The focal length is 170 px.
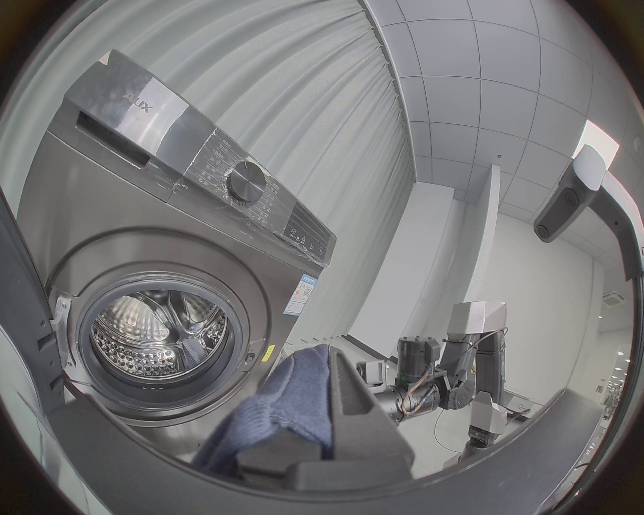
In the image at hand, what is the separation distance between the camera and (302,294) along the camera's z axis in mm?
446

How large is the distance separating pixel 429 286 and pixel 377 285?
0.78 metres

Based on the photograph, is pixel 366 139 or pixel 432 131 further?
pixel 432 131

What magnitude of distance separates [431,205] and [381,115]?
178.9cm

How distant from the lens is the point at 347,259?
171.9cm

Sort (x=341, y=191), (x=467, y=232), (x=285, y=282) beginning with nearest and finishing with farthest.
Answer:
(x=285, y=282) < (x=341, y=191) < (x=467, y=232)

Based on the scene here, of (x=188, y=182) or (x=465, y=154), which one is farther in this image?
(x=465, y=154)

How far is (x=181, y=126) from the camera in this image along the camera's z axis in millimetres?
149

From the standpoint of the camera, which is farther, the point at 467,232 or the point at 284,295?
the point at 467,232

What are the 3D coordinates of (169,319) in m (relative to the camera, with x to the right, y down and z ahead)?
(-0.512, 0.209, 0.448)

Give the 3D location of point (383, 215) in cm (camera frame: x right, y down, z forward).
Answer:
(77.9, -52.4, 209.6)

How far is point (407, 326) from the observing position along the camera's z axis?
2258 mm

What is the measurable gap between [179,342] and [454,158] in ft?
10.78

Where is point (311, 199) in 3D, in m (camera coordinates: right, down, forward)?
(-0.068, -0.379, 1.112)

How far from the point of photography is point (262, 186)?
259 mm

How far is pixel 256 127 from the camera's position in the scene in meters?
0.68

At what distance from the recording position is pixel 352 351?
215.8 cm

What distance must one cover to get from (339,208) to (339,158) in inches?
15.56

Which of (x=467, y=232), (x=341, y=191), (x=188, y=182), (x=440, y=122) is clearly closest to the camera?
(x=188, y=182)

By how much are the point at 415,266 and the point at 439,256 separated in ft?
1.50

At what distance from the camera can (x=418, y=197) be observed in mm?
2701

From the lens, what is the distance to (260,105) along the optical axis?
0.64m

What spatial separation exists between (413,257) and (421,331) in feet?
3.60
